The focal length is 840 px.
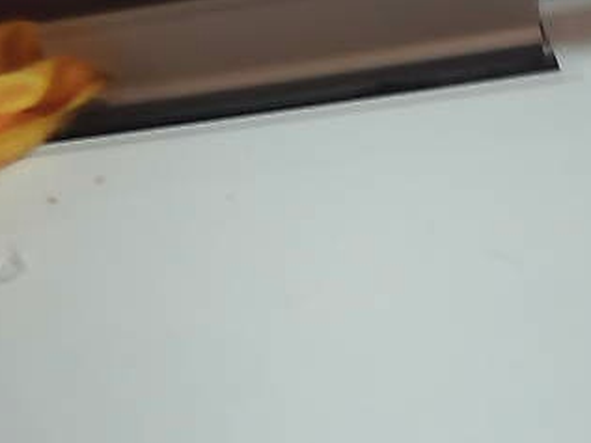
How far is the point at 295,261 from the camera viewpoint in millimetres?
407

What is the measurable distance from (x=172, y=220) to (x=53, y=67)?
229 mm

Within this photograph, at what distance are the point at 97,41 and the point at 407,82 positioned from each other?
0.816 feet

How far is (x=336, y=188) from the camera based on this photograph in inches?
18.10

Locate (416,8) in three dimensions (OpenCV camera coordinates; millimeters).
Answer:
(88, -155, 619)

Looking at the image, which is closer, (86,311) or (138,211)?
(86,311)

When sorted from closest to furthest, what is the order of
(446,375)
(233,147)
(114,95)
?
(446,375) → (233,147) → (114,95)

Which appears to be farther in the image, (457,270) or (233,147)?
(233,147)

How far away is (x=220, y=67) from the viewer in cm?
66.1

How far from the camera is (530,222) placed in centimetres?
39.0

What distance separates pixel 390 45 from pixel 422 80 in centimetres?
8.0

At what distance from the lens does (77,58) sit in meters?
0.673

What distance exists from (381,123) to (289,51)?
0.156 meters

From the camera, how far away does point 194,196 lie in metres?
0.490

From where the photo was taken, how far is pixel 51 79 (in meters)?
0.636

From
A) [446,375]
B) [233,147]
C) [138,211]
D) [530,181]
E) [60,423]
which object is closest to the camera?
[446,375]

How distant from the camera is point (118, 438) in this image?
32.7 centimetres

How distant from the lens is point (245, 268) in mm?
410

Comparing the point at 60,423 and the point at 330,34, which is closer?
the point at 60,423

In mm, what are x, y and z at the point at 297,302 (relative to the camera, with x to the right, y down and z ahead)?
(1, 36, 377)

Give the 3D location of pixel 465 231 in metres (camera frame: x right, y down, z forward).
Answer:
(0.080, 0.005, 0.396)

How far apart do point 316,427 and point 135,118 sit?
37.0 cm

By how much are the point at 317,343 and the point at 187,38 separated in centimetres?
37.0
